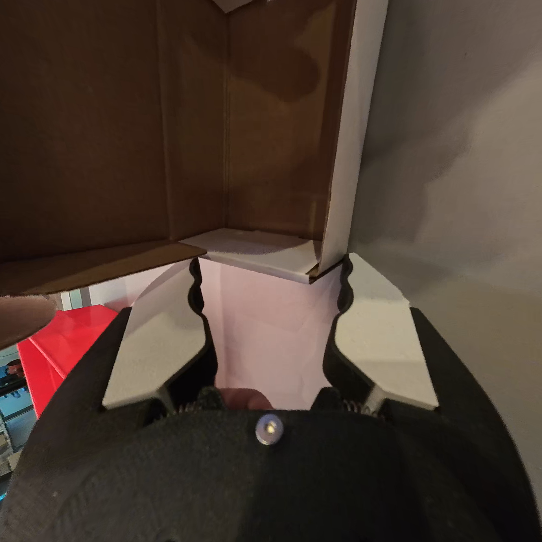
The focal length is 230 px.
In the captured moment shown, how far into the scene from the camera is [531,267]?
99 mm

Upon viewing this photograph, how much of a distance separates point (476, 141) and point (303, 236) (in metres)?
0.095

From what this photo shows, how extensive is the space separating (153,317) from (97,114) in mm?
95

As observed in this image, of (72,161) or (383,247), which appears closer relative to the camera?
(72,161)

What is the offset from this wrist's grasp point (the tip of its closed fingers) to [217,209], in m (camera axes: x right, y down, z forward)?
(-0.042, -0.037, 0.034)

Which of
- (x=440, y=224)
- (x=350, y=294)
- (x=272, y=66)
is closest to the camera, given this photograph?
(x=350, y=294)

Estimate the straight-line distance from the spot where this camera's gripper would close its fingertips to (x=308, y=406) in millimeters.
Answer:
128

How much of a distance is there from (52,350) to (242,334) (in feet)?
0.635

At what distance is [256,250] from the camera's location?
13.2cm

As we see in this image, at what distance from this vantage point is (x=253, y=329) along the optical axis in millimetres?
200

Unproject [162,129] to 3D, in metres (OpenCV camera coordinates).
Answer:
(-0.061, -0.079, 0.127)

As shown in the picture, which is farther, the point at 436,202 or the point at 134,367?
the point at 436,202

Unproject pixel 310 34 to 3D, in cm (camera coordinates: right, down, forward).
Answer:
(2.2, -13.2, 12.6)

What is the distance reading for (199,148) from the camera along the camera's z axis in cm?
15.0

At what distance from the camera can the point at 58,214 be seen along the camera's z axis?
0.098 m

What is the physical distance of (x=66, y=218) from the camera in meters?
0.100

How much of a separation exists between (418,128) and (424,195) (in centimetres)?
3.3

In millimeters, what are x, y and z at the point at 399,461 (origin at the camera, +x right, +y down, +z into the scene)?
(25, 37, 44)

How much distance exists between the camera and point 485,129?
0.099 meters

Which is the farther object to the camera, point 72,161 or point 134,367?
point 72,161

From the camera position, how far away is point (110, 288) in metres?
0.360

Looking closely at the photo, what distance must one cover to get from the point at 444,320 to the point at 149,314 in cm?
14.1

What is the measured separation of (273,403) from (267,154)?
0.204 m

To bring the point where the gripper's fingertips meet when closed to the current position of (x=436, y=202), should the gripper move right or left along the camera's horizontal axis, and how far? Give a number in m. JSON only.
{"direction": "right", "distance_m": 0.082}

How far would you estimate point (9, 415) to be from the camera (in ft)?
14.621

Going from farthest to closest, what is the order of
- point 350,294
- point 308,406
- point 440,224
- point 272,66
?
point 308,406 > point 272,66 > point 440,224 > point 350,294

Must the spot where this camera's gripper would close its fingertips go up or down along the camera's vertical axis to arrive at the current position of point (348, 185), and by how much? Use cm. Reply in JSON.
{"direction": "up", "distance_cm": 3.3}
